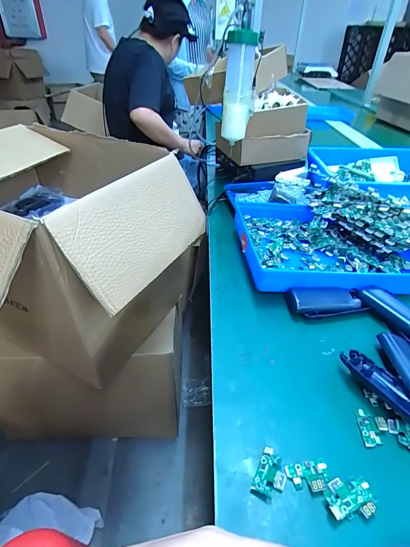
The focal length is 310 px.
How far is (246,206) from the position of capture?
0.642 meters

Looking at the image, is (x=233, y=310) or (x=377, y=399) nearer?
(x=377, y=399)

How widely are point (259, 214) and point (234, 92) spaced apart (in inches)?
10.29

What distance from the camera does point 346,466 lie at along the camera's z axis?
29.9cm

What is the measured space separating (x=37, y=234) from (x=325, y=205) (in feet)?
1.576

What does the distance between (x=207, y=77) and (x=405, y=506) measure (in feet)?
2.899

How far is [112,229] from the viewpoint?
0.525 meters

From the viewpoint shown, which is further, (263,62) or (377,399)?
(263,62)

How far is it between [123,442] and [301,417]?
0.901 m

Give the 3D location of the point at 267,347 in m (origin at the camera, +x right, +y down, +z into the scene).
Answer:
(0.083, 0.098, 0.416)

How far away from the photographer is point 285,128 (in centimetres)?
81.4

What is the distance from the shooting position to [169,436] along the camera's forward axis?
1.055m

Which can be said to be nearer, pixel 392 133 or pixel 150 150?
pixel 150 150

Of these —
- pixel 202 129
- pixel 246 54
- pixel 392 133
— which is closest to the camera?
pixel 246 54

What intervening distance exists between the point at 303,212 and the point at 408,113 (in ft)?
4.077

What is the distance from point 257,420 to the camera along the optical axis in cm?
34.1

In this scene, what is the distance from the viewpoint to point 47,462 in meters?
0.993

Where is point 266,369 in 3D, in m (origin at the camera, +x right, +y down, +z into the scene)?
(0.077, 0.121, 0.392)

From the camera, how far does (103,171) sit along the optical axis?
840 millimetres

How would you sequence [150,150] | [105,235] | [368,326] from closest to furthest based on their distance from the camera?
[368,326], [105,235], [150,150]

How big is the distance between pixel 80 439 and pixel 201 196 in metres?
0.966

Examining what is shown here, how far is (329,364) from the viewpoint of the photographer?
397 mm

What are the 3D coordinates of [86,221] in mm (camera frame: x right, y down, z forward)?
(-185, -82, 490)
